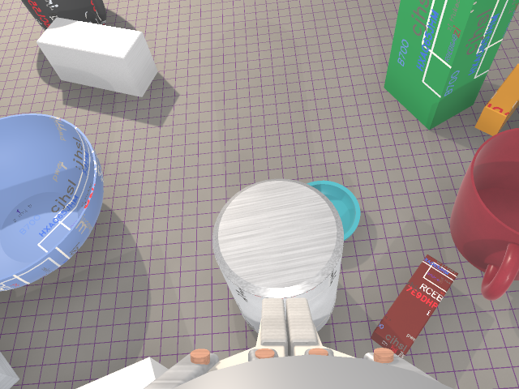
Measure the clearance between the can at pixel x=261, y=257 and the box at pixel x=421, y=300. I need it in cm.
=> 3 cm
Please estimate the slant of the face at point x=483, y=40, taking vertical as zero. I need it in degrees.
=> 0 deg
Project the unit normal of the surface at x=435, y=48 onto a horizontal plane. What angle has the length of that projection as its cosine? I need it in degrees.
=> 0 deg
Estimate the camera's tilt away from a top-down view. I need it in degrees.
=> 31 deg
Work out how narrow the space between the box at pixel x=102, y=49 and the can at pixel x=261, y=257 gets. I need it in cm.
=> 22 cm
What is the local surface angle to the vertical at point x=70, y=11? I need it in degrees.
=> 5 deg
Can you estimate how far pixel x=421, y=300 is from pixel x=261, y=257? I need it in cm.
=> 13 cm
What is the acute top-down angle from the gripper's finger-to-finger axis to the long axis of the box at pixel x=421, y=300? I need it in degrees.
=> 50 deg
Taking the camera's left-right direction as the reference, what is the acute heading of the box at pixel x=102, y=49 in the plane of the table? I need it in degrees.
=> 20 deg
